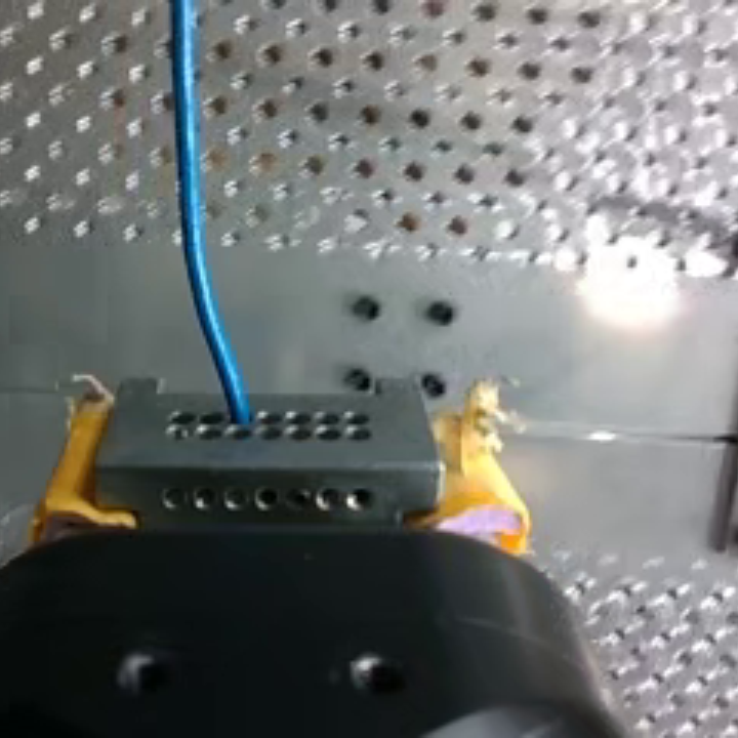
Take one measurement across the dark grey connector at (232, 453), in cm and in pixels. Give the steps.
Real size ≈ 4.2 cm
Opposite edges: (96, 453), (438, 453)
Apparent size = 438 - 96 = 342 px
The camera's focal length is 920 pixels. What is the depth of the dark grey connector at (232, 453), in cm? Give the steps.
Distance from the camera = focal length * real size / apparent size = 920 * 4.2 / 342 = 11.3 cm
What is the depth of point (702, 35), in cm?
35.2
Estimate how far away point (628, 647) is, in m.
0.41
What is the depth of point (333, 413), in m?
0.12
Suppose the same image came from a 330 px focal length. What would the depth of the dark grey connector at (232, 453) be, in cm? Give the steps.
Distance from the camera = focal length * real size / apparent size = 330 * 4.2 / 342 = 4.1 cm
